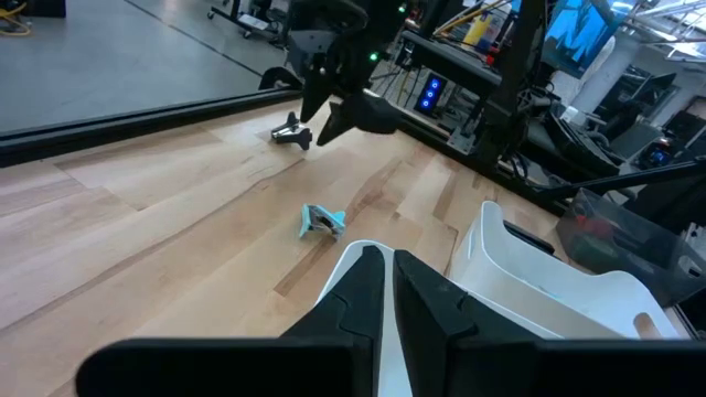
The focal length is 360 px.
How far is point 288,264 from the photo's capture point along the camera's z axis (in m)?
0.310

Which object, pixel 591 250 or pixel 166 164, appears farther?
pixel 591 250

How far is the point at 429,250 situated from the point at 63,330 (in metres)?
0.331

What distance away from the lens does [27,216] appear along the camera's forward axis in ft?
0.831

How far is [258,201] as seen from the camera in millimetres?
360

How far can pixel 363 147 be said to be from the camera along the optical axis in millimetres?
570

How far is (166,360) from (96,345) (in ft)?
0.745

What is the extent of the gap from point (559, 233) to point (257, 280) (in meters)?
0.565

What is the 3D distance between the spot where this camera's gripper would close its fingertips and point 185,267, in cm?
21.4

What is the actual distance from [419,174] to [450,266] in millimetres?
201

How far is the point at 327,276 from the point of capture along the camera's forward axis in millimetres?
317

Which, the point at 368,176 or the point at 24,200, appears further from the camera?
the point at 368,176

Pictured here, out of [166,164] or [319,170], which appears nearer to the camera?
[166,164]

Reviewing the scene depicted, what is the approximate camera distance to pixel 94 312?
220 mm

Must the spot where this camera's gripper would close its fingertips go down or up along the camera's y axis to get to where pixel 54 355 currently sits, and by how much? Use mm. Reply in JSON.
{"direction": "down", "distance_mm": 66}

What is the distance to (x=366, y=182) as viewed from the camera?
0.480 meters

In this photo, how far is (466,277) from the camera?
322 millimetres

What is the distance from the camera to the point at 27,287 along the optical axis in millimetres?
217

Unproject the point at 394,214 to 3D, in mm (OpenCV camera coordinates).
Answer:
(47, 15, 441)

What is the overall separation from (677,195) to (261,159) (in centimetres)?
82.3

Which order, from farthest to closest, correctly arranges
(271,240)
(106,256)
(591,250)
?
(591,250) > (271,240) > (106,256)

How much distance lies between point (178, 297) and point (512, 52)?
1.993ft

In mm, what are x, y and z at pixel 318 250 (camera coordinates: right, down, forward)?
(-36, 46, 338)

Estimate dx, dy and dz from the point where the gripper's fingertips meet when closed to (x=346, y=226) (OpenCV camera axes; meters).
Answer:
(-0.020, 0.007, 0.279)

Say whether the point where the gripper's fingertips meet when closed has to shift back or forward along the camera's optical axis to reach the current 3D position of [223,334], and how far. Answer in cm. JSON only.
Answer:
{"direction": "forward", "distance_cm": 13.1}

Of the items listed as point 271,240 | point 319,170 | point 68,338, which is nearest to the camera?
point 68,338

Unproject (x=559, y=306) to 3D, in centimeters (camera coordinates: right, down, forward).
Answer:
(16.2, 8.3, 28.3)
